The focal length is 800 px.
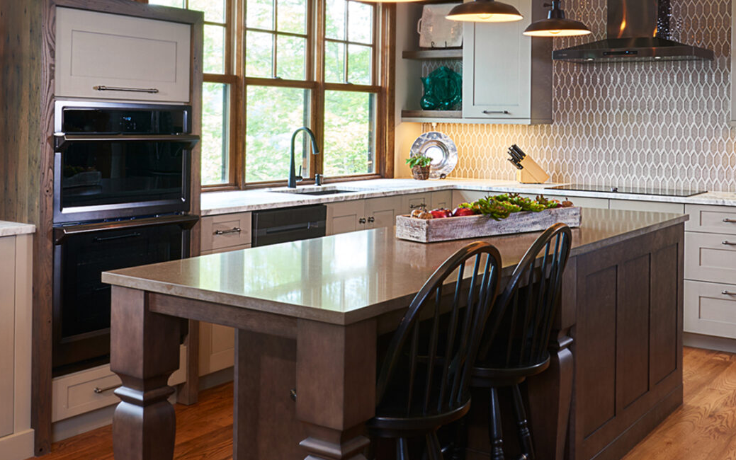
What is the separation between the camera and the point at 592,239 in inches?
117

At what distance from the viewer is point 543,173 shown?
5999 mm

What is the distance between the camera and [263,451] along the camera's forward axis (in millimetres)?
2419

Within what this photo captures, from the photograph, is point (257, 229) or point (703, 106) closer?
point (257, 229)

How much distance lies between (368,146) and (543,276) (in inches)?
151

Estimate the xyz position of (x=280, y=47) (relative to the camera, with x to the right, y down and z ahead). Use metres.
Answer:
(-0.57, -1.19, 5.21)

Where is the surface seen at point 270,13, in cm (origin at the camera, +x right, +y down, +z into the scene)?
(-62, -138, 510)

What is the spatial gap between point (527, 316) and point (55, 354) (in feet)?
6.47

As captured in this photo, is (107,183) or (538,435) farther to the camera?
(107,183)

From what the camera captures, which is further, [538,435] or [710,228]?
[710,228]

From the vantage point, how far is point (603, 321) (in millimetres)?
3086

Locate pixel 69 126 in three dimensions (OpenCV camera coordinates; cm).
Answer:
(-120, -42, 321)

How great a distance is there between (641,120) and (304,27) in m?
2.47

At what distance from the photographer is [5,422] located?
3.13m

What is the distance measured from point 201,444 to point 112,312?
135 centimetres

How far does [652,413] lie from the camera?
3598 millimetres

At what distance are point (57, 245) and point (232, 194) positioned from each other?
1.50 m

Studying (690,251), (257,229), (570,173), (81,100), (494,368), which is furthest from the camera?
(570,173)

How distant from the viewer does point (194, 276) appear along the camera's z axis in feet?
7.21

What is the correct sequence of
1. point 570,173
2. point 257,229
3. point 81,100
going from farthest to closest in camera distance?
point 570,173 → point 257,229 → point 81,100

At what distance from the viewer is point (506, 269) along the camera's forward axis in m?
2.40

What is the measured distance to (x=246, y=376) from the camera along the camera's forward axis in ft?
7.93

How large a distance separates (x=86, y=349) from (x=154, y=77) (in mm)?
1213
